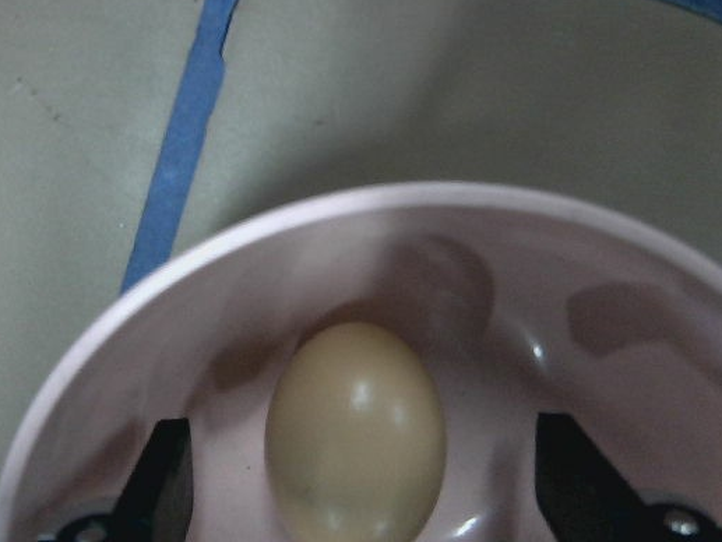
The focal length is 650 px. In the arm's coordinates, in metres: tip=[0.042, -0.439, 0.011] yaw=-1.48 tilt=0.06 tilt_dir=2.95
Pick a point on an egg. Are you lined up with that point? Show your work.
Egg: at (356, 433)
Where the gripper would land: (359, 441)
Offset right in the image ≈ -0.002 m
Offset up in the image ≈ 0.012 m
Image right, in the arm's axes = (cos(yaw), sin(yaw)) = (cos(-1.48), sin(-1.48)) = (0.091, -0.996)
Image up, in the arm's axes = (-sin(yaw), cos(yaw)) = (0.996, 0.091)
Move = offset right × image right + offset up × image up = -0.002 × (0.091, -0.996) + 0.012 × (0.996, 0.091) = (0.012, 0.003) m
Target = tip + move = (0.042, -0.439) + (0.012, 0.003) = (0.054, -0.436) m
Length of the move = √(0.012² + 0.003²) = 0.012 m
Lined up (within 0.02 m)? 0.012 < 0.02, so yes
